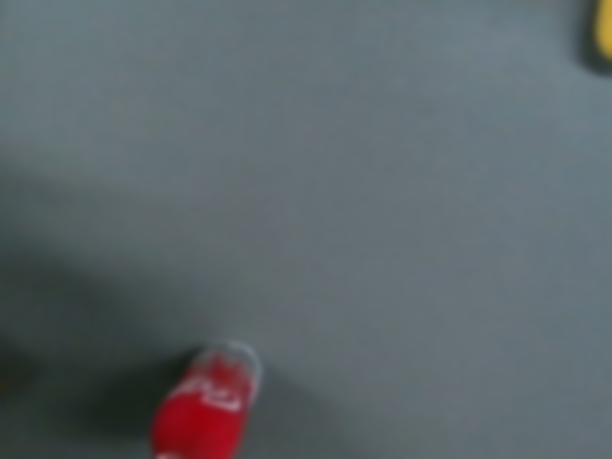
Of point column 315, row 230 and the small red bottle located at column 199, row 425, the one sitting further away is point column 315, row 230.
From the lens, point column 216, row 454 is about 42 centimetres away.
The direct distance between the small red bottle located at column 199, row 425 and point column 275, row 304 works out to 14 centimetres.
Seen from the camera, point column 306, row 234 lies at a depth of 53 centimetres.
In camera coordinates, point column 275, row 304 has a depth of 54 centimetres.
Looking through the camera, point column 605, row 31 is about 47 centimetres away.
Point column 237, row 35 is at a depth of 51 centimetres.
